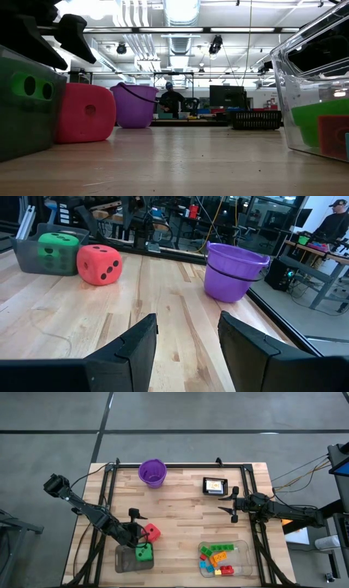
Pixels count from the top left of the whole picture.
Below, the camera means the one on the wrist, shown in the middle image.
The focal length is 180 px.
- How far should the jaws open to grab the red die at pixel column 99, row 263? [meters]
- 0.107 m
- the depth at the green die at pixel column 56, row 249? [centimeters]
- 40.4 cm
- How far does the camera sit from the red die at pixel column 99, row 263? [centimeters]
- 40.5 cm
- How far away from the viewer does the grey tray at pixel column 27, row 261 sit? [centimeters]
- 40.7 cm
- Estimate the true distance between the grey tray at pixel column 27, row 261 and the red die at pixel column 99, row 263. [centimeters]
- 17.0 cm
